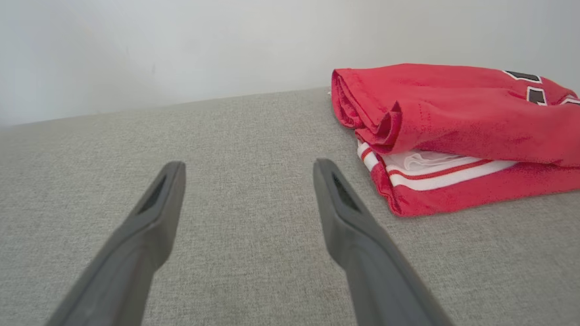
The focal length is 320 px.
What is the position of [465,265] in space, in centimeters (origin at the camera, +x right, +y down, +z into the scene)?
(9.6, 5.6, 18.3)

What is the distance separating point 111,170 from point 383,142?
0.701 ft

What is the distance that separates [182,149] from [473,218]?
0.225 metres

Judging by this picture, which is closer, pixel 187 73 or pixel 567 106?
pixel 567 106

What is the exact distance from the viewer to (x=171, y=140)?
291 mm

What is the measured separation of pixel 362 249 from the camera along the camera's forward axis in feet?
0.258

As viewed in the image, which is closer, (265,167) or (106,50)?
(265,167)

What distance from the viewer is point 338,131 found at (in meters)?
0.294

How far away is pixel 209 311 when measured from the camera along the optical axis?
0.527ft

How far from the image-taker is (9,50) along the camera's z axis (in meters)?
0.452

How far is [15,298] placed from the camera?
0.164 m

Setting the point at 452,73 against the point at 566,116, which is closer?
the point at 566,116

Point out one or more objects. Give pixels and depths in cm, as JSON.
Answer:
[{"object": "folded jersey", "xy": [464, 117], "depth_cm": 20.8}]

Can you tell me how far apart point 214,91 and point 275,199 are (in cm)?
35.9

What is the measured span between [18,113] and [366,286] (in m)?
0.661

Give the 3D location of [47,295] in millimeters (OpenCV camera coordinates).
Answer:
(-136, 75, 166)

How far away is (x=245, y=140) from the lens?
0.287m

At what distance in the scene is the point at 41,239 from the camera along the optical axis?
196 millimetres
